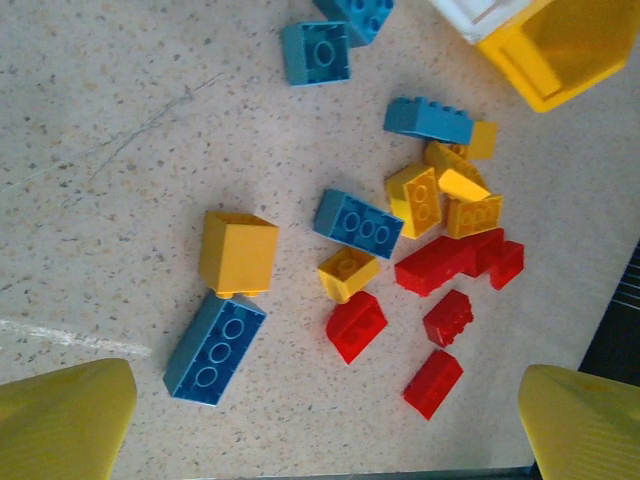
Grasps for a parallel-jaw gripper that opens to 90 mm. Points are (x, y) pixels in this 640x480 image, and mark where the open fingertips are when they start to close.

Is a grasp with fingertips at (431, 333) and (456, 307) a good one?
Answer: No

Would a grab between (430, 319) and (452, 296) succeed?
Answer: No

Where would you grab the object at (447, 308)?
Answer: [[415, 335], [465, 281]]

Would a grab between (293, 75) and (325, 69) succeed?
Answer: No

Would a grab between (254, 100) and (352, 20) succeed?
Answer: No

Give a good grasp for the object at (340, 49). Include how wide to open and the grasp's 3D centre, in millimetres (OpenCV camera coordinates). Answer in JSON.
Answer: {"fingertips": [[269, 8], [343, 94]], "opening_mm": 67, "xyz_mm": [-6, -109, 229]}

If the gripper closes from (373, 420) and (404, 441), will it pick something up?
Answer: No

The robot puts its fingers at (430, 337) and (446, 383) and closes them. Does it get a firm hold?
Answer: No

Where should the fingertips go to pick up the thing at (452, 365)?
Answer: [[404, 415], [450, 347]]

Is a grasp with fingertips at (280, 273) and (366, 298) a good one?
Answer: No

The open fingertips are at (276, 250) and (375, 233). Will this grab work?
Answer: No

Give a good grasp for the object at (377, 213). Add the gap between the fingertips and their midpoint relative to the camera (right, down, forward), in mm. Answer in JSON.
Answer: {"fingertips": [[317, 306], [369, 193]], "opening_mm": 90, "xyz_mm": [17, 7, 282]}

